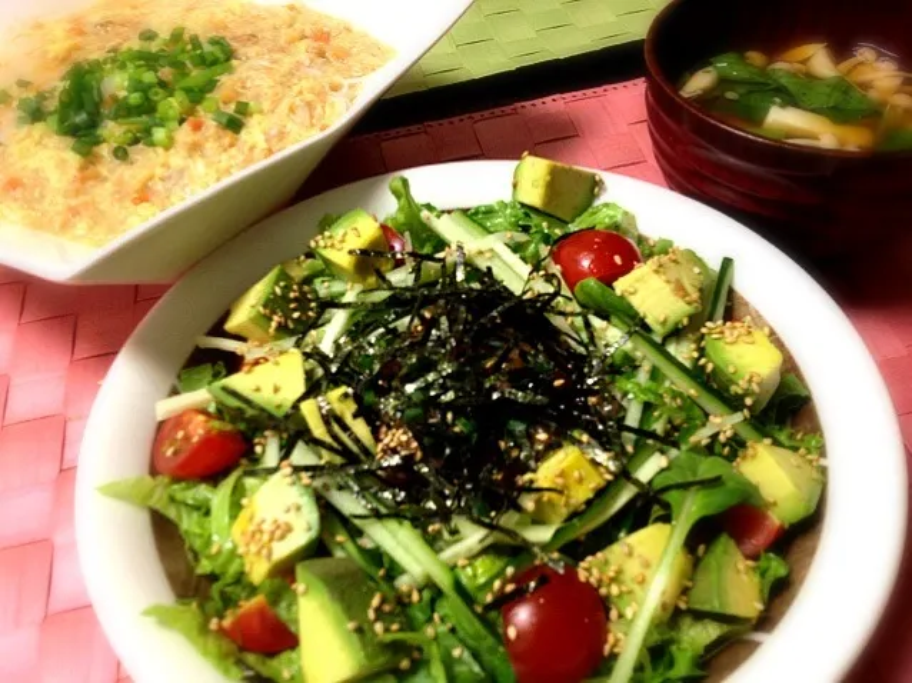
[request] I'd like the distance from the camera to the diced avocado cube @ <636, 573>.
[reply] ~329mm.
[request] Does the cherry tomato @ <196, 446> sit beyond the 810mm mark from the camera?
[reply] No.
[request] Pixel <6, 12> — depth?
[reply] ~481mm.
[request] Tell me how far into the scene pixel <811, 457> sits, measured from the camera.
[reply] ~345mm.
[request] Does the camera see pixel <30, 547> from a shorter distance than pixel <611, 160>?
[reply] Yes.
